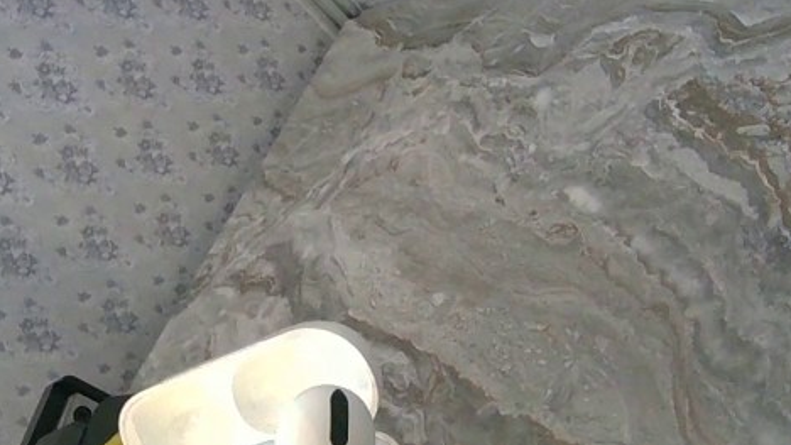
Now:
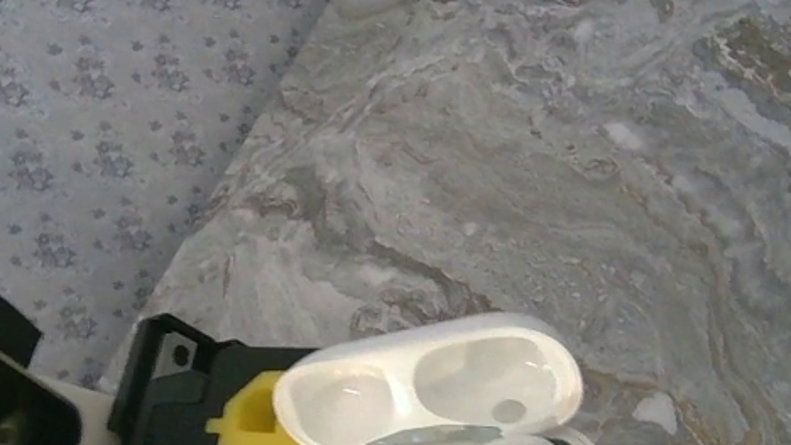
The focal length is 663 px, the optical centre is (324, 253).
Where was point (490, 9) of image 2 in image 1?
[456, 83]
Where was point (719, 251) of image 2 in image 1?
[679, 311]
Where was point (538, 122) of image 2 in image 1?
[501, 190]
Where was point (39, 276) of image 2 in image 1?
[23, 361]
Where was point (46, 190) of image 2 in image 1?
[30, 275]
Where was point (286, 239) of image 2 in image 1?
[264, 316]
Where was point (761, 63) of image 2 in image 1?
[710, 122]
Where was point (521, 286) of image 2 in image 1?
[488, 356]
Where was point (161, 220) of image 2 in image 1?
[147, 301]
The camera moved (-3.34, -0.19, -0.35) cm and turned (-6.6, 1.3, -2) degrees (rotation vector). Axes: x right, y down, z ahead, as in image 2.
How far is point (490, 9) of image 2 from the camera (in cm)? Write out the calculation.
Match in image 1: (456, 83)
Lens distortion: small
Without the rotation = (456, 83) rotated by (6.6, -1.3, 2) degrees = (452, 4)
Parallax in x = 452 − 490 = -38 px
Pixels from centre = 452 − 324 = 128 px
Depth = (focal length × move right − pixels from centre × move ahead) ÷ parallax = (663 × (-3.34) − 128 × (-0.35)) ÷ (-38) = (-2214.42 − (-44.8)) ÷ (-38) = -2169.62 ÷ (-38) = 57.1 cm
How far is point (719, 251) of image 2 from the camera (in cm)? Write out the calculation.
Match in image 1: (679, 311)
Lens distortion: small
Without the rotation = (679, 311) rotated by (6.6, -1.3, 2) degrees = (657, 246)
Parallax in x = 657 − 719 = -62 px
Pixels from centre = 657 − 324 = 333 px
Depth = (focal length × move right − pixels from centre × move ahead) ÷ parallax = (663 × (-3.34) − 333 × (-0.35)) ÷ (-62) = (-2214.42 − (-116.55)) ÷ (-62) = -2097.87 ÷ (-62) = 33.8 cm
